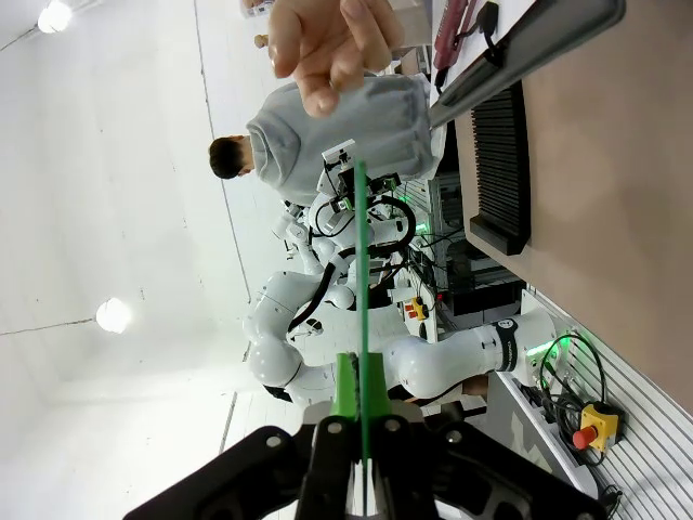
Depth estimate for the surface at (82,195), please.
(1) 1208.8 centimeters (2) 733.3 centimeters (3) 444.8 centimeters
3
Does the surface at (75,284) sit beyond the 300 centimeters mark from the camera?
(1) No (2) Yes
2
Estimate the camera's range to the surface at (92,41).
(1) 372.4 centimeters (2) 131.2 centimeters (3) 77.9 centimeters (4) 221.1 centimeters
1
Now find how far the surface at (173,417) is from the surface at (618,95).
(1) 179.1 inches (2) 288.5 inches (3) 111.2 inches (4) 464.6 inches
1
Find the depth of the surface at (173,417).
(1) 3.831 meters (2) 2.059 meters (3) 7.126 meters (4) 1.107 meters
1
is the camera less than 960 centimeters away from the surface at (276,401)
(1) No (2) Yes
2
